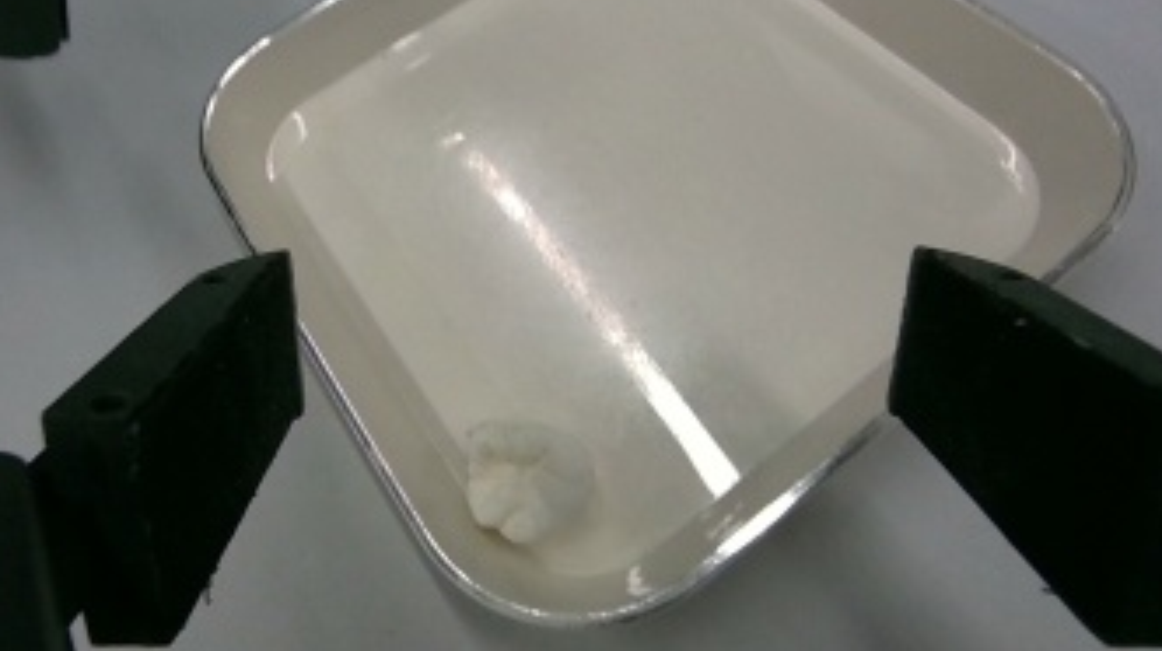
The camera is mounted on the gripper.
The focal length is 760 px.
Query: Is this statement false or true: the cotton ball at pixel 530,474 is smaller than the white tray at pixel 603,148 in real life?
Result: true
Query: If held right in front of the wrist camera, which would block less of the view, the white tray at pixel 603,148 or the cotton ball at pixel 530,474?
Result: the cotton ball
